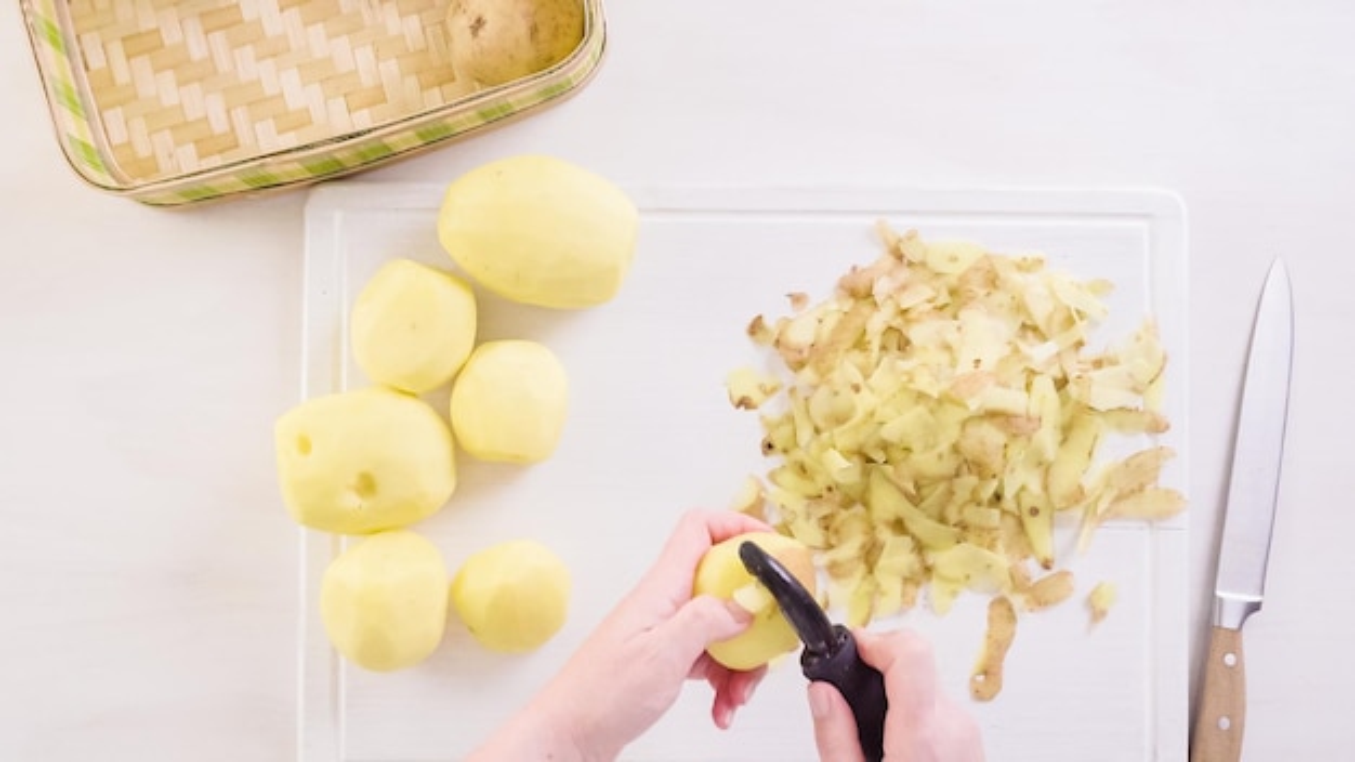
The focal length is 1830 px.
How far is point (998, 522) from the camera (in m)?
0.950
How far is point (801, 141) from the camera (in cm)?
98.1
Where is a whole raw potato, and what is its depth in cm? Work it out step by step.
Pixel: (540, 230)
Endpoints: (440, 208), (633, 254)
Size in the image = √((633 - 440)² + (254 - 208)²) = 198 px
Actual size ≈ 9.9 cm
Distance = focal length × actual size / size in the image = 1830 × 9.9 / 198 = 91.5 cm
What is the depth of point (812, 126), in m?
0.982
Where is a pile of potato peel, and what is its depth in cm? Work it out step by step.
Pixel: (953, 427)
Endpoints: (732, 401), (1165, 427)
Size in the image = √((1165 - 732)² + (427 - 401)²) = 434 px
Actual size ≈ 22.5 cm
Distance = focal length × actual size / size in the image = 1830 × 22.5 / 434 = 94.9 cm
